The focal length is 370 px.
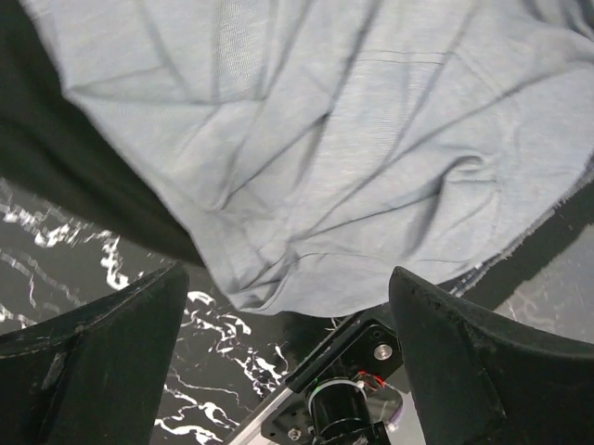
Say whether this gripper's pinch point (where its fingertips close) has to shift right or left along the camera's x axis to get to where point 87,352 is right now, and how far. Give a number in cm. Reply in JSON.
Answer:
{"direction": "left", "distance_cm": 4.2}

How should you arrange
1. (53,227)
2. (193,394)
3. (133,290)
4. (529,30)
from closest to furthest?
1. (133,290)
2. (529,30)
3. (53,227)
4. (193,394)

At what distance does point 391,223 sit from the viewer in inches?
10.97

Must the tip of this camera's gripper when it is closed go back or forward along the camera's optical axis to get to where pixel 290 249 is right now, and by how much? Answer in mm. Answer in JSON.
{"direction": "forward", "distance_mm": 134}

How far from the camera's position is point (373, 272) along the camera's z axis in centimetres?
28.9

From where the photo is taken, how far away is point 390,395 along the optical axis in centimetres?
42.8

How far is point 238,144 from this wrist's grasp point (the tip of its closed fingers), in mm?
133

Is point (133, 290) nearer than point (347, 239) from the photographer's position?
Yes

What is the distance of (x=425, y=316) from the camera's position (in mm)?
107

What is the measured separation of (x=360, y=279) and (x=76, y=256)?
25.0 centimetres

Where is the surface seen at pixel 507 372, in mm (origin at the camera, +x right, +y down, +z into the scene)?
(41, 28, 67)

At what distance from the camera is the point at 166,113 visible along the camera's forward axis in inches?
9.62

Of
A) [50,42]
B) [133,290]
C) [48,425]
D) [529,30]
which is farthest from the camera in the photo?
[529,30]

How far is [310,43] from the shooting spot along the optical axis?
23.7 centimetres

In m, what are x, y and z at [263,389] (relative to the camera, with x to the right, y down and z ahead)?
(-0.031, 0.185, 0.406)

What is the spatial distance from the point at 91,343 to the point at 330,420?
326mm

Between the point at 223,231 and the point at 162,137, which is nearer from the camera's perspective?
the point at 162,137

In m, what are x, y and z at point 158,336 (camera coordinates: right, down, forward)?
(-0.043, 0.037, 0.118)

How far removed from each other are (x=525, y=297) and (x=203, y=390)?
366 mm

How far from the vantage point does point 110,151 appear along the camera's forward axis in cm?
27.1

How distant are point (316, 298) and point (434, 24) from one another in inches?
8.68

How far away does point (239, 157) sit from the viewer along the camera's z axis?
10.10 inches

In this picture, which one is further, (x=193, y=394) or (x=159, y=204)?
(x=193, y=394)

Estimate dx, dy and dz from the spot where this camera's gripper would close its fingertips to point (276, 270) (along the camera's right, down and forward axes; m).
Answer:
(-0.009, 0.017, 0.141)

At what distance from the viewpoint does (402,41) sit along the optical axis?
249mm

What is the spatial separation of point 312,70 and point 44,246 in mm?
272

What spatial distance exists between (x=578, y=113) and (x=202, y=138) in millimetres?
275
